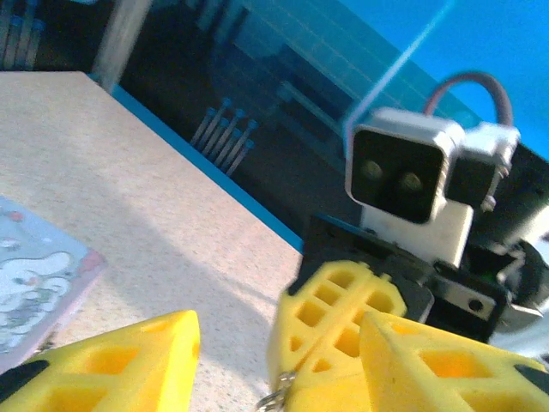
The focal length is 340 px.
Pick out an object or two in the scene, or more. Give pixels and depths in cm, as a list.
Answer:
- pastel tin (34, 284): 28.2 cm

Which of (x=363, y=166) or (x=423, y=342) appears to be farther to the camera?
(x=363, y=166)

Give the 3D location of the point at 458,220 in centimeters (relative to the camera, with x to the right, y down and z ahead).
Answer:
(8.4, 0.7, 15.2)

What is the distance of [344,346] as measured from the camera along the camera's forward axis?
0.125 meters

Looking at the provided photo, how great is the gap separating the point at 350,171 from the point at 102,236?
1.309 feet

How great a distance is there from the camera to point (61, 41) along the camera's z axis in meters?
0.638

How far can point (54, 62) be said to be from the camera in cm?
65.6

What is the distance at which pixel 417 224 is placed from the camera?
15.2 cm

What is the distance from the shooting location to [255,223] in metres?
0.688

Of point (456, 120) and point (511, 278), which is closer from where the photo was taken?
point (511, 278)

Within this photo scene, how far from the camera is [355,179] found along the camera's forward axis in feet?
0.522

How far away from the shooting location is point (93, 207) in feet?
1.555

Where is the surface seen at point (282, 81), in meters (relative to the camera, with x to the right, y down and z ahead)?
(0.016, -0.249, 0.667)

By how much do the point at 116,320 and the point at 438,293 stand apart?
350mm

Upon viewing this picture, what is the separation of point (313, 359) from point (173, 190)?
1.760 ft

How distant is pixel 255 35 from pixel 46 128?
16.09 inches

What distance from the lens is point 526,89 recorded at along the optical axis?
54.6 cm

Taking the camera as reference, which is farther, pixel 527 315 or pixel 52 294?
pixel 52 294
